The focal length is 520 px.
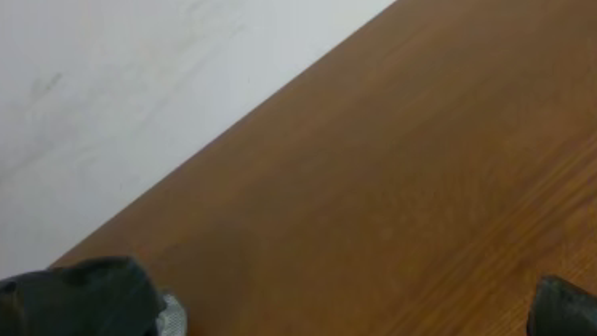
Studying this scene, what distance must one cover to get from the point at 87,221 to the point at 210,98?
0.683ft

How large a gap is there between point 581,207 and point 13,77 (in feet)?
1.748

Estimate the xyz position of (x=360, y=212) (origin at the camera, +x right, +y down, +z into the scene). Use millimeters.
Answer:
(46, 32, 395)

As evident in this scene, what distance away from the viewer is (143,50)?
574mm

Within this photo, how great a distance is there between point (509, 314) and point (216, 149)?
0.410m

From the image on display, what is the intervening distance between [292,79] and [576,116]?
36.6 centimetres

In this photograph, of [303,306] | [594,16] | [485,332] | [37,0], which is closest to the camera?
[485,332]

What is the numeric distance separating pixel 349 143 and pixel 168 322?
21.3cm

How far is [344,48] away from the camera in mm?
637

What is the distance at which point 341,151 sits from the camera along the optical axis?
470mm

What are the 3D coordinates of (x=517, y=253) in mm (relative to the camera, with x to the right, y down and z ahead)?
(122, 47, 299)

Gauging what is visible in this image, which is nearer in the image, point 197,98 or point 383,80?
point 383,80

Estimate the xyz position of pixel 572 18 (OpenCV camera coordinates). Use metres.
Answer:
(0.231, -0.126, 0.434)

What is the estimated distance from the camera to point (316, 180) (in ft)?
1.507

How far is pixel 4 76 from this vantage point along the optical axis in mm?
532

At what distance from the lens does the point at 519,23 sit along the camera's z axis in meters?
0.471

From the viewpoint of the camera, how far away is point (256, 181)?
511 mm

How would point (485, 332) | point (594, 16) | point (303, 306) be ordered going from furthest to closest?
point (594, 16) > point (303, 306) > point (485, 332)

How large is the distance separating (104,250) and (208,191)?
137 millimetres

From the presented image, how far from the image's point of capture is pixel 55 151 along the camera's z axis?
57.8cm

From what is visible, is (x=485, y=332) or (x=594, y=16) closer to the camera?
(x=485, y=332)

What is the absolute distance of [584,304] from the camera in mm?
84

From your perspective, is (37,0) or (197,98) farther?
(197,98)
